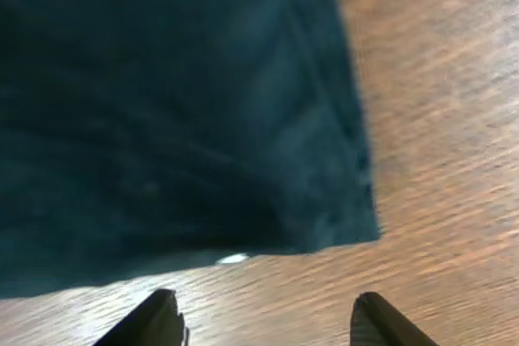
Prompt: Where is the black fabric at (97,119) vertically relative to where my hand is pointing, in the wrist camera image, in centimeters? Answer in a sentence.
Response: Seen from the wrist camera, the black fabric at (97,119) sits off the gripper axis vertically, at 2.8 cm up.

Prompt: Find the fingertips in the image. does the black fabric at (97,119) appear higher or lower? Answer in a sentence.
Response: The black fabric at (97,119) is higher in the image.

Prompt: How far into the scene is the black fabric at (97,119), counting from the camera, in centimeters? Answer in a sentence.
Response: From the lens, the black fabric at (97,119) is about 12.2 cm away.

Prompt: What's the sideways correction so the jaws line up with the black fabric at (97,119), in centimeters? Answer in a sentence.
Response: Relative to the jaws, the side-to-side position of the black fabric at (97,119) is 4.6 cm to the left.

